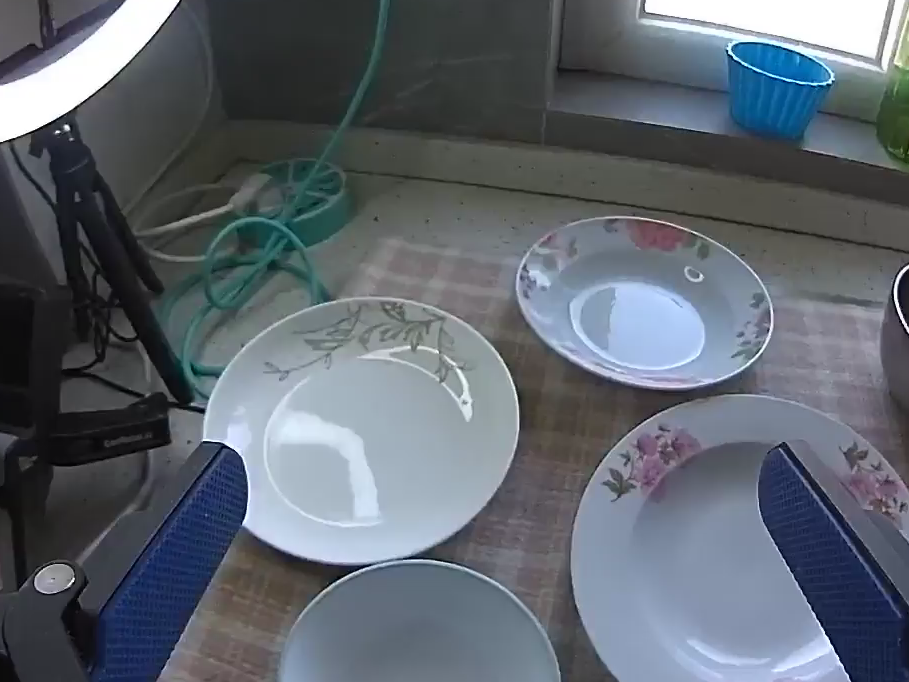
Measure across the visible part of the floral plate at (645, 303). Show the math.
True size: about 17.6 cm
Edges: (520, 263), (766, 341)
Size in the image = sqrt((766 - 520)^2 + (341 - 263)^2) = 258 px
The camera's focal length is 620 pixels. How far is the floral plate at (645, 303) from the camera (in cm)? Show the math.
Distance from the camera = focal length * true size / size in the image = 620 * 17.6 / 258 = 42.3 cm
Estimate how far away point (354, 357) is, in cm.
38.6
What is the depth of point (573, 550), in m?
0.269
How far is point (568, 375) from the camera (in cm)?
38.6
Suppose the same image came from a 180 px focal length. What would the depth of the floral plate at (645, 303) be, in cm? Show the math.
Distance from the camera = focal length * true size / size in the image = 180 * 17.6 / 258 = 12.3 cm
